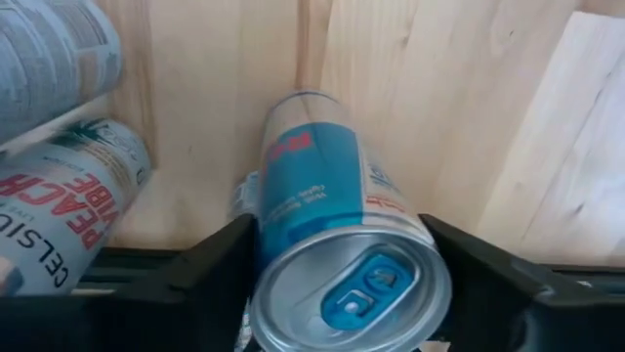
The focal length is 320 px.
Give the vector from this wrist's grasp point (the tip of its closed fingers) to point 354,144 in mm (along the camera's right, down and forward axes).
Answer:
(5, -30, 6)

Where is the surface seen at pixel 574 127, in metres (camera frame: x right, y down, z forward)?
(0.191, -0.036, 0.228)

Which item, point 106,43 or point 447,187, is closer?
point 106,43

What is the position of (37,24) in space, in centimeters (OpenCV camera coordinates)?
(-9.9, -5.5, 11.3)

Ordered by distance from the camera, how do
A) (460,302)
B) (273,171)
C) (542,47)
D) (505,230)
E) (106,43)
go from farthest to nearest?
(505,230), (542,47), (106,43), (273,171), (460,302)

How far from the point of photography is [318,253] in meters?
0.08

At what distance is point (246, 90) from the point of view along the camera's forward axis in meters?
0.19

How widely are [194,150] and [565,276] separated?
0.33 meters

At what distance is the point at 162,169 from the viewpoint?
21.3 cm

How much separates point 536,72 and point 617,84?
6.3cm

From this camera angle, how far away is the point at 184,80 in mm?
188

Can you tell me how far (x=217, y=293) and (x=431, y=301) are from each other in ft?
0.19

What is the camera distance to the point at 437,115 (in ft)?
0.70

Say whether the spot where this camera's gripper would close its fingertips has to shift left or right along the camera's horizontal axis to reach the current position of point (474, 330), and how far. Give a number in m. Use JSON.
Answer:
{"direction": "right", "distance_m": 0.032}

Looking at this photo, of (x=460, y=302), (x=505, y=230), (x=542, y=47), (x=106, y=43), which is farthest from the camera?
(x=505, y=230)

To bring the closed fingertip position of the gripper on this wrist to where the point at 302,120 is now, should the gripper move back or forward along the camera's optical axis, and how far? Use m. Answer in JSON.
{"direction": "forward", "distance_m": 0.024}

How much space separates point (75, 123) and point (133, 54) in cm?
4.9

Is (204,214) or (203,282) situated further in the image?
(204,214)

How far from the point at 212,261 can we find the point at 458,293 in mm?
67

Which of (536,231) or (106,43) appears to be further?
(536,231)

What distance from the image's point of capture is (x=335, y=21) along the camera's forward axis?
18.0 cm

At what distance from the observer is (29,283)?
4.17 inches

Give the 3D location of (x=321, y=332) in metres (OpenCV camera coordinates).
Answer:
(0.003, 0.045, 0.092)

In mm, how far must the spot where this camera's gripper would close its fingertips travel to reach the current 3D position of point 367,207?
29

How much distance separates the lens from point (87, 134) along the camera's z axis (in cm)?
16.0

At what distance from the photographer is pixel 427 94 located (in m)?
0.20

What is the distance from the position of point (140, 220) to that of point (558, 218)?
1.102ft
